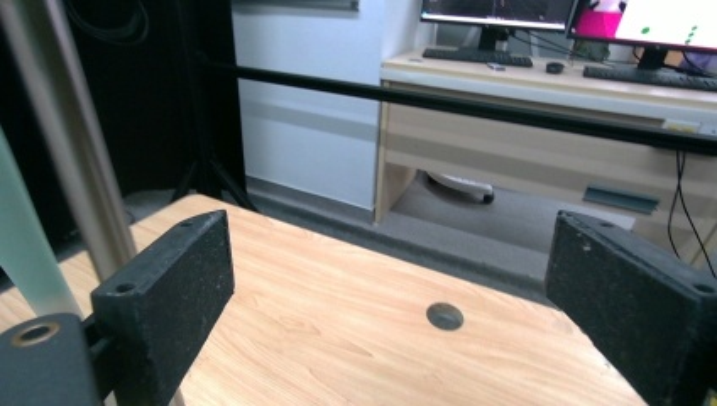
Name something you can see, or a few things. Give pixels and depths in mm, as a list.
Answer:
- pole (76, 170): 140 mm

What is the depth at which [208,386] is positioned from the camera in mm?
396

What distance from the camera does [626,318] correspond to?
0.229 feet

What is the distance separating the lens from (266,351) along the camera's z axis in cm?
43.7

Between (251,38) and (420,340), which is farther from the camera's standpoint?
(251,38)

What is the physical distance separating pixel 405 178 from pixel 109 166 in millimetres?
1901

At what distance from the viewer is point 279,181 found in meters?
1.920

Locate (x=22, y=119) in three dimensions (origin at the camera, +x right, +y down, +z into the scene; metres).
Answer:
(-1.148, -0.286, 1.252)

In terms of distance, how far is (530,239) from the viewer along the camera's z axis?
5.628ft

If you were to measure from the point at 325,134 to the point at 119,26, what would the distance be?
878mm

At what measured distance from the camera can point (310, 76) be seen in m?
1.228

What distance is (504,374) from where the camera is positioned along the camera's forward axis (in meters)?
0.420

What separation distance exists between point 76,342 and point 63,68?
11.5cm

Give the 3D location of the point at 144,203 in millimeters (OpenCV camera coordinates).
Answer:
(-1055, 6, 1810)

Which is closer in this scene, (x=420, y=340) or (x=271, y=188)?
(x=420, y=340)

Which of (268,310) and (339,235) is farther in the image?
(339,235)

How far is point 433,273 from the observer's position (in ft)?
1.869

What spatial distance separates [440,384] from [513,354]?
0.106 metres
